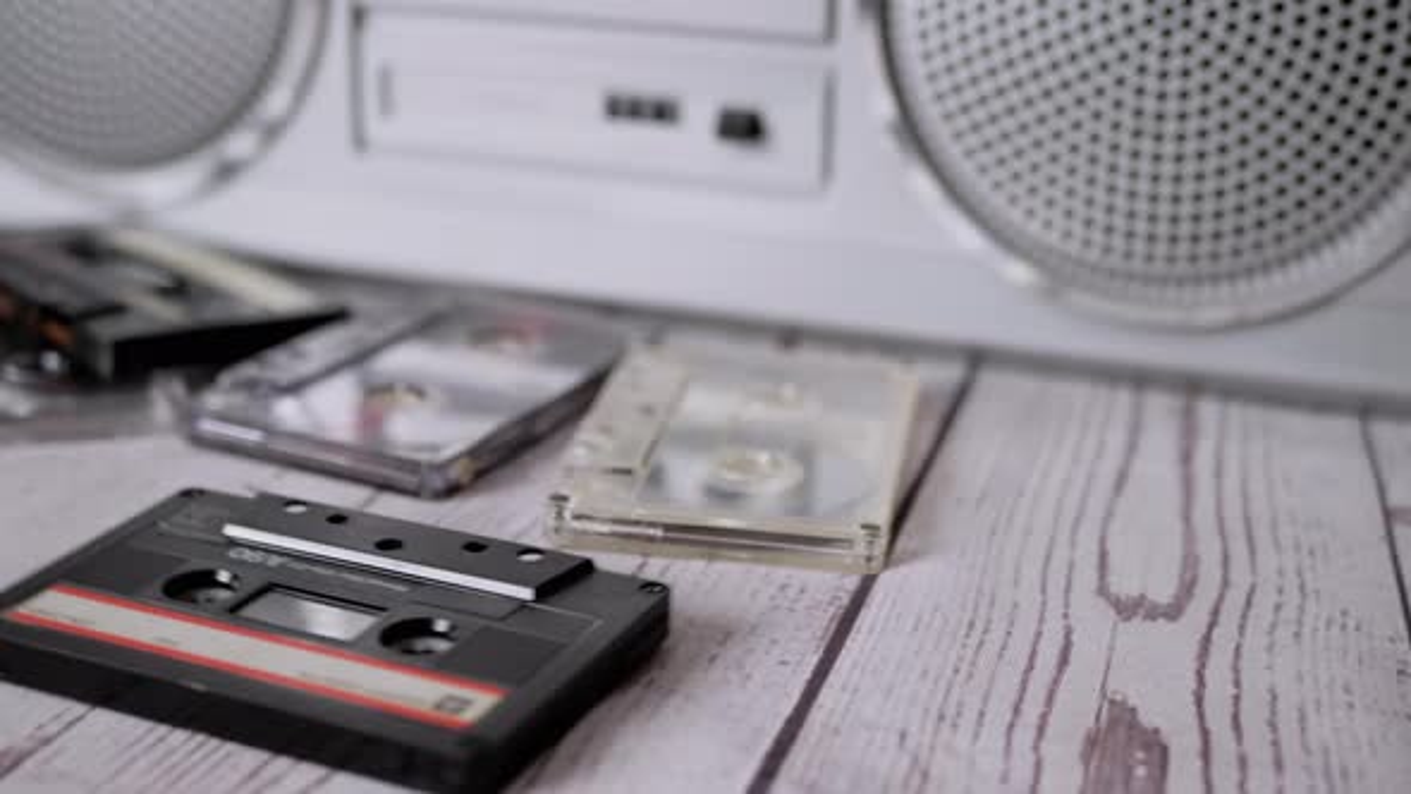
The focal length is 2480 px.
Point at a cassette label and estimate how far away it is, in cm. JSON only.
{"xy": [259, 656], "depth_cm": 41.9}
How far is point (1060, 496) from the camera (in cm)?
51.2
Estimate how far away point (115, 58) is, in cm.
59.1
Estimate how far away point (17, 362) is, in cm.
55.9
